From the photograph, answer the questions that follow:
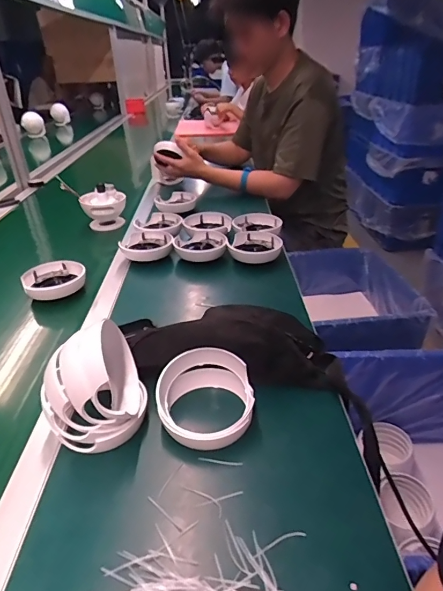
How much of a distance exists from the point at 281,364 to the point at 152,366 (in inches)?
6.75

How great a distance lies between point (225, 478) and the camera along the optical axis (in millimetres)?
437

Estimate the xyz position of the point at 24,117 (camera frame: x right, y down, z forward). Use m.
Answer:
(-1.212, -1.096, 2.511)

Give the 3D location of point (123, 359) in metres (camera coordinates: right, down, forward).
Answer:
(-0.125, 0.082, 0.520)

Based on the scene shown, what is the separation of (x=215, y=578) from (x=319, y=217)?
3.949 ft

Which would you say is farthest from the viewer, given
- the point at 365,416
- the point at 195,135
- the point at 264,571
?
the point at 195,135

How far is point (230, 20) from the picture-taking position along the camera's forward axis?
114.5 cm

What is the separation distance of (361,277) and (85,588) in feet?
4.152

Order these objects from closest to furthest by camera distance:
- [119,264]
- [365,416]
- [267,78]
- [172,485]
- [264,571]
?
[264,571] → [172,485] → [365,416] → [119,264] → [267,78]

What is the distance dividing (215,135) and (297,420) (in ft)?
7.716

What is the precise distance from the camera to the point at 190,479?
17.15 inches

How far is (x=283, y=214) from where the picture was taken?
4.580 ft

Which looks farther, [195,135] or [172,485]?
[195,135]

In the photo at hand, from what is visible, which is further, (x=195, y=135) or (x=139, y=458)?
(x=195, y=135)

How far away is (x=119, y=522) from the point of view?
403 millimetres

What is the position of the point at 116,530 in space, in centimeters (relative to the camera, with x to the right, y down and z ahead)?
(-10.2, 22.8, 39.5)

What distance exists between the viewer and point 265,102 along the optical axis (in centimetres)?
131.9

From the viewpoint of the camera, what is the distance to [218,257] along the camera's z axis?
0.877 metres

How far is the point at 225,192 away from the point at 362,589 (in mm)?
1180

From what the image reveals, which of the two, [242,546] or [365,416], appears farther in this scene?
[365,416]

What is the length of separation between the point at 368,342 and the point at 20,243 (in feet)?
4.198

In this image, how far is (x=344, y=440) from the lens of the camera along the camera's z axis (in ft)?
1.592

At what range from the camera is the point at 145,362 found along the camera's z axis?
539 millimetres
